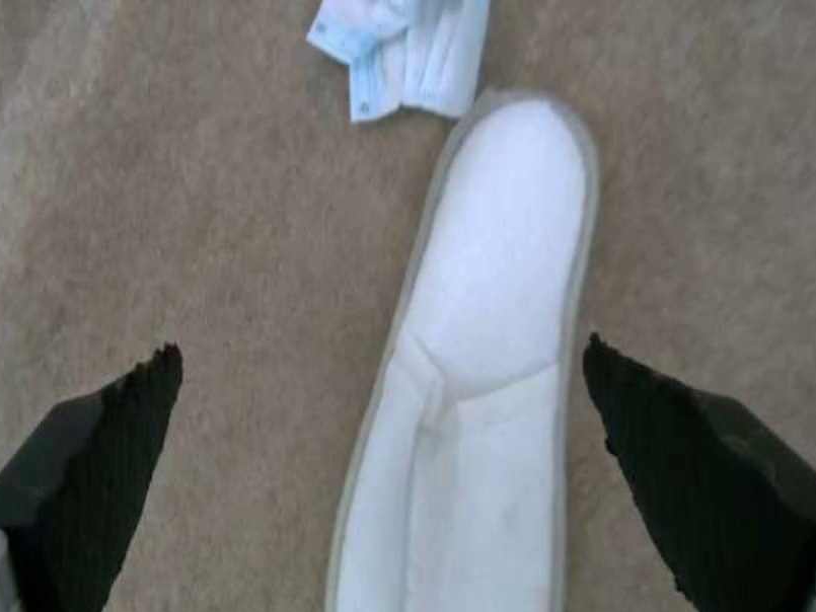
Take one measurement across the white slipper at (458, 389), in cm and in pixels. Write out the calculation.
True size ≈ 9.8 cm
Edge pixels: (375, 383), (566, 399)
Apparent size = √((566 - 375)² + (399 - 383)²) = 192 px
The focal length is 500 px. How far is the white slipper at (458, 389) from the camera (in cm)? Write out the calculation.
Distance from the camera = focal length · true size / apparent size = 500 · 9.8 / 192 = 25.5 cm
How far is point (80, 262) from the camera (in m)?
0.368
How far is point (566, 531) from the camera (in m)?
0.244
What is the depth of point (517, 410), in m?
0.243
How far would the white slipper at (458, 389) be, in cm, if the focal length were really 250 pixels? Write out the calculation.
Distance from the camera = focal length · true size / apparent size = 250 · 9.8 / 192 = 12.8 cm
